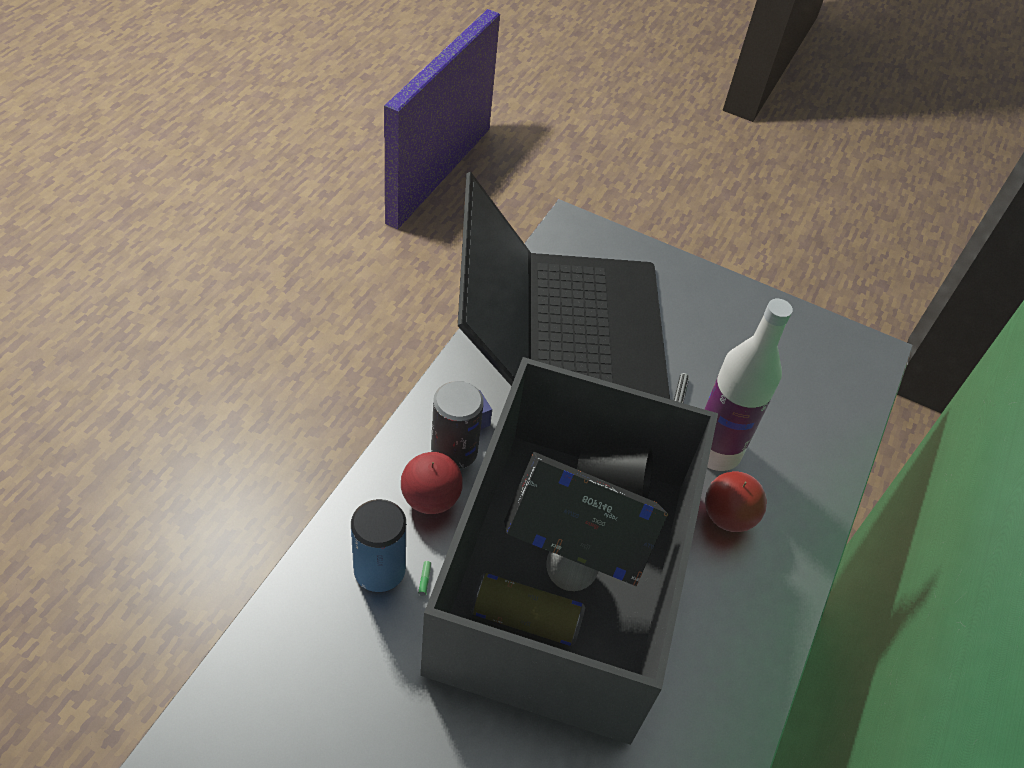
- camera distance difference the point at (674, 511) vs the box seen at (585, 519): 0.2 metres
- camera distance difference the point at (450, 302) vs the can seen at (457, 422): 1.2 metres
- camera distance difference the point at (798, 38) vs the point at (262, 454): 1.1 metres
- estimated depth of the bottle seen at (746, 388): 1.3 metres
